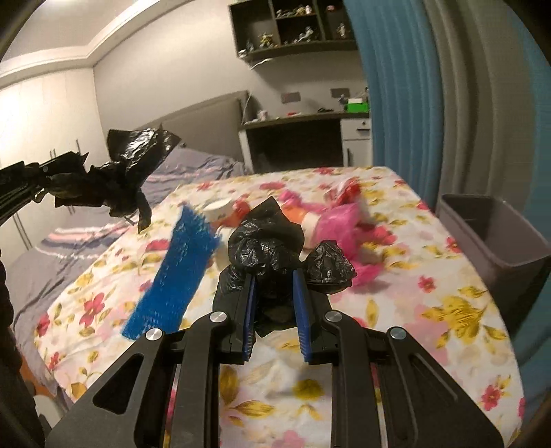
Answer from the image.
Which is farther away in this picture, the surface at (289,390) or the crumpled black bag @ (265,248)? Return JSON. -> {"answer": "surface at (289,390)"}
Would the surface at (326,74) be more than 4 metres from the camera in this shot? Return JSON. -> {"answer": false}
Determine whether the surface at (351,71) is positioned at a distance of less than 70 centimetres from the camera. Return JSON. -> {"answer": false}
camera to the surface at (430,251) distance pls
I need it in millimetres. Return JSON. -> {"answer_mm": 271}
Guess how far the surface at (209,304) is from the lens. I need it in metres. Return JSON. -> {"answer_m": 0.264}
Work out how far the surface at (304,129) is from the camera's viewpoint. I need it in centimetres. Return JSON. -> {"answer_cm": 149.5}
